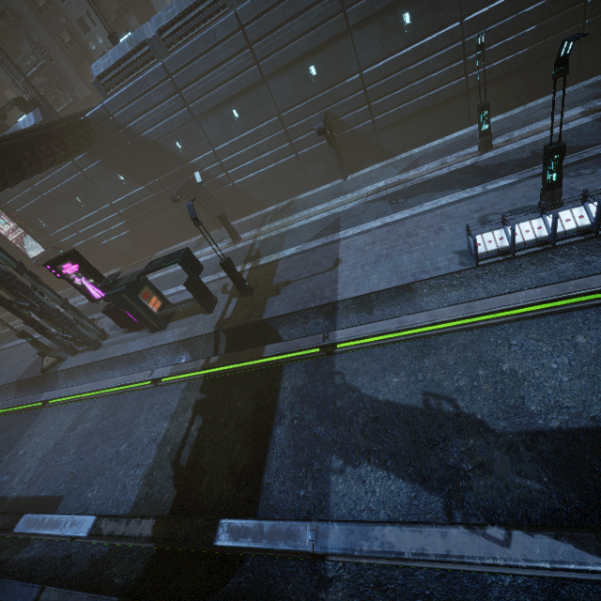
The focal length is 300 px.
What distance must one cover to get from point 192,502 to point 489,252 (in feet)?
46.3

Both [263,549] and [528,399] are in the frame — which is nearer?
[263,549]

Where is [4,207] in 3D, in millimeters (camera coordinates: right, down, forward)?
(-29224, -9216, 29641)

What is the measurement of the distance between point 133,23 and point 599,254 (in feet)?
145

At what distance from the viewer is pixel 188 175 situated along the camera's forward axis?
25391 millimetres

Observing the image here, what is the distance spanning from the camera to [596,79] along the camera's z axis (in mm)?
18047

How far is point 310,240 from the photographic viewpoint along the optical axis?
18656 mm

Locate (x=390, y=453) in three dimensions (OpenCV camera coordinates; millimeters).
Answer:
(2686, 4570, 9000)

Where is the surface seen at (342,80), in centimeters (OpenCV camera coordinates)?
(281, -1479, 2019)

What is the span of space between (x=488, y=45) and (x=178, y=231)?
27.3 metres

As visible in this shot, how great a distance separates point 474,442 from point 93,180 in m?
33.3

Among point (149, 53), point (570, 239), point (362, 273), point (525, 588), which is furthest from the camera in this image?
point (149, 53)

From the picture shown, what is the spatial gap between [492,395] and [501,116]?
20003 millimetres

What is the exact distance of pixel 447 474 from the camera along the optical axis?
8.02 m

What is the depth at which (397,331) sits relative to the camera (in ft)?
37.3

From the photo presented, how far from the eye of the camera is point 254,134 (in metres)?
22.7

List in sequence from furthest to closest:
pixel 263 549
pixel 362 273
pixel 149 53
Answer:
pixel 149 53 → pixel 362 273 → pixel 263 549

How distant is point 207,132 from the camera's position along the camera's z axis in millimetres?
23156

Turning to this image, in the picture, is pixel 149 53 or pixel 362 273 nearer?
pixel 362 273

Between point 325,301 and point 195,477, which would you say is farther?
point 325,301

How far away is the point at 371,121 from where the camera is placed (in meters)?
21.2

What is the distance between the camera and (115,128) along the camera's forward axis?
23.5 metres

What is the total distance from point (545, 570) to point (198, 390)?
13.2 metres
